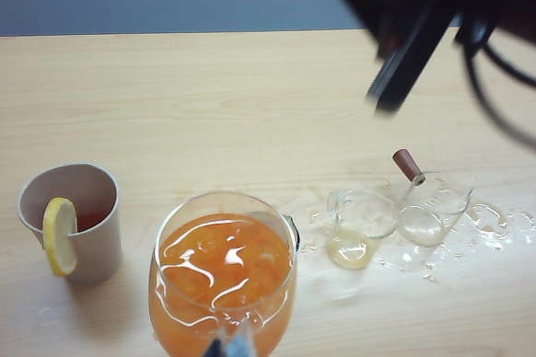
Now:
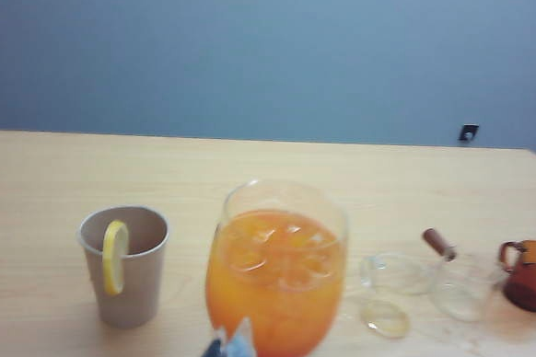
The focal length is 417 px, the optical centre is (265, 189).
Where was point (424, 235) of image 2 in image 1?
[395, 156]
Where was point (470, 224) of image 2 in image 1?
[444, 130]
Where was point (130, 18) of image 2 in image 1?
out of view
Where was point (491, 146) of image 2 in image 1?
hidden
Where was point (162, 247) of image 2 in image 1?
[113, 215]
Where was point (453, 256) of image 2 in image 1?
[422, 180]
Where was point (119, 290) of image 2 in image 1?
[70, 270]
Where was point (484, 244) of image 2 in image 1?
[456, 154]
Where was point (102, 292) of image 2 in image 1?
hidden
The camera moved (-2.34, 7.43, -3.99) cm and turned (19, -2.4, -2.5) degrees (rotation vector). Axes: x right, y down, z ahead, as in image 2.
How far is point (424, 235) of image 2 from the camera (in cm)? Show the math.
In image 1: (395, 156)
Lens distortion: small
Without the rotation = (395, 156) rotated by (-19, 2.4, 2.5) degrees = (417, 304)
Shift in y = 304 - 235 = 69 px
Pixels from centre = 304 - 189 = 115 px
Depth = (focal length * move down - pixels from centre * move ahead) / shift = (417 * 7.43 - 115 * (-3.99)) / 69 = (3098.31 - (-458.85)) / 69 = 3557.16 / 69 = 51.6 cm
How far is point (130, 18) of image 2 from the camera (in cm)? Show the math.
In image 1: out of view, so can't triangulate
Estimated depth ≈ 162.9 cm
